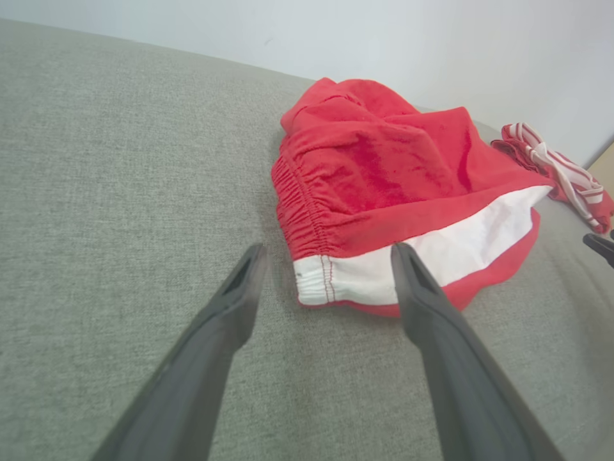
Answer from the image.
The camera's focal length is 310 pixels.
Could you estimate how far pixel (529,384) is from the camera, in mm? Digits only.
182
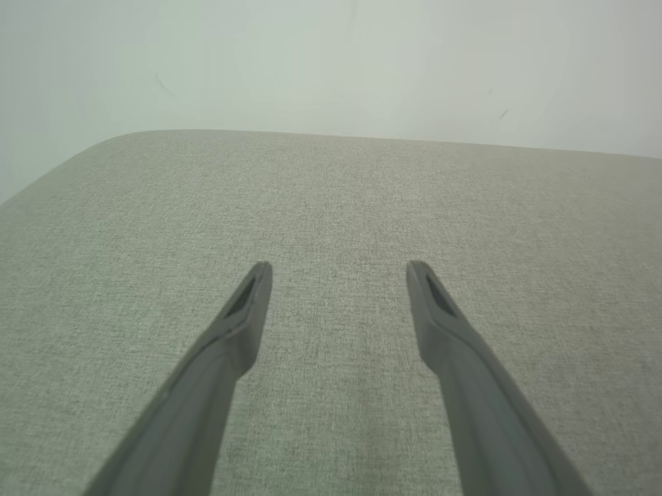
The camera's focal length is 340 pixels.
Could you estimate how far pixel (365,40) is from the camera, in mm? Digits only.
532
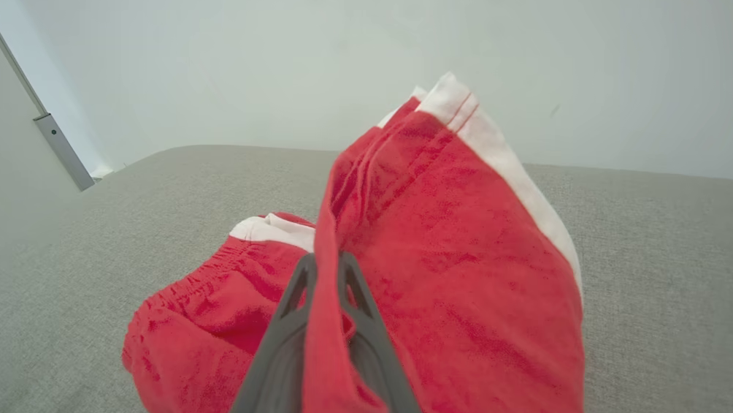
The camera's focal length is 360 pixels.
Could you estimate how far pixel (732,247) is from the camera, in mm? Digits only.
205
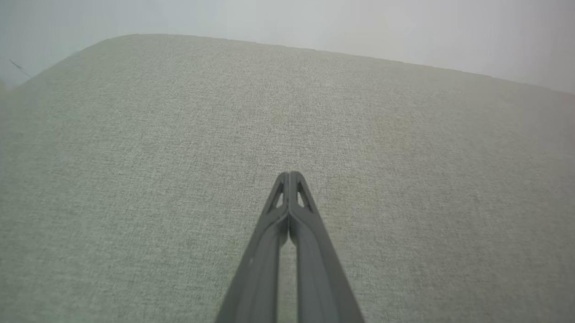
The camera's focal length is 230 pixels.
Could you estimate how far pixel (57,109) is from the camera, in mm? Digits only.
204
